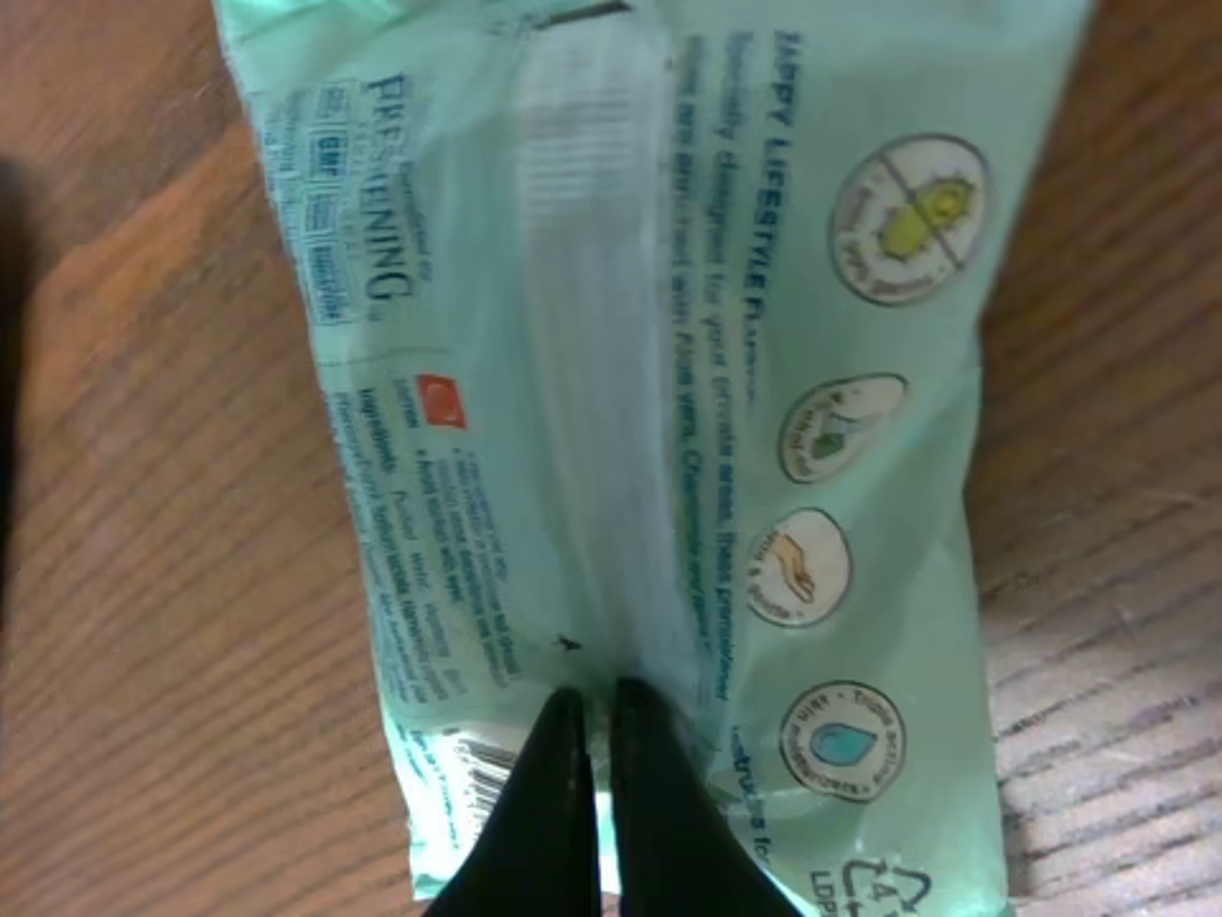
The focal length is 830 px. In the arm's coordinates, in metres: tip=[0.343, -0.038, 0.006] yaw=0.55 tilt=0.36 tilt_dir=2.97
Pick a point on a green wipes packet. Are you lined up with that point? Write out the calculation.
Green wipes packet: pixel (729, 390)
Going straight down, the gripper lands at: (621, 684)
Offset right in the image: about 0.014 m
Offset up in the image: about 0.042 m
Image right, in the arm's axes = (cos(yaw), sin(yaw)) = (cos(0.55), sin(0.55)) = (0.853, 0.523)
Image up, in the arm's axes = (-sin(yaw), cos(yaw)) = (-0.523, 0.853)
Move = offset right * image right + offset up * image up = 0.014 * (0.853, 0.523) + 0.042 * (-0.523, 0.853) = (-0.010, 0.043) m
Goal = tip + move = (0.343, -0.038) + (-0.010, 0.043) = (0.333, 0.005) m
Distance to move = sqrt((-0.010)^2 + 0.043^2) = 0.044 m
Lined up (within 0.02 m)? 0.044 >= 0.02, so no
